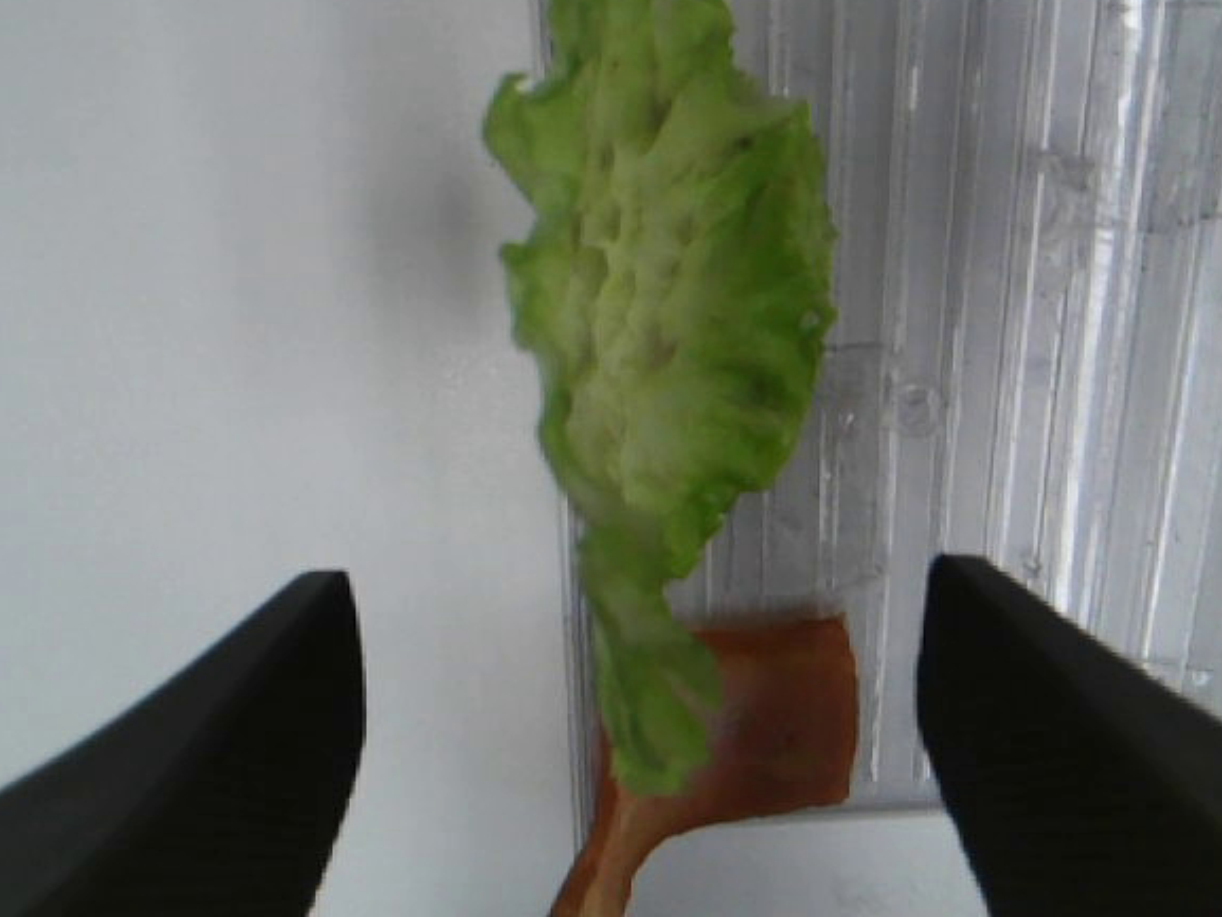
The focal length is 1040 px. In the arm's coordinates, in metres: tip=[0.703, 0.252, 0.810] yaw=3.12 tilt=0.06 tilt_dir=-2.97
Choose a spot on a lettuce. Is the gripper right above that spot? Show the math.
Lettuce: pixel (668, 280)
Where the gripper would land: (601, 384)
Offset right in the image ≈ 0.009 m
Offset up in the image ≈ 0.026 m
Image right, in the arm's axes = (cos(yaw), sin(yaw)) = (cos(3.12), sin(3.12)) = (-1.000, 0.022)
Image up, in the arm's axes = (-sin(yaw), cos(yaw)) = (-0.022, -1.000)
Move = offset right × image right + offset up × image up = 0.009 × (-1.000, 0.022) + 0.026 × (-0.022, -1.000) = (-0.010, -0.026) m
Goal = tip + move = (0.703, 0.252) + (-0.010, -0.026) = (0.693, 0.226) m
Length of the move = √((-0.010)² + (-0.026)²) = 0.028 m
Lined up (within 0.02 m)? 0.028 ≥ 0.02, so no
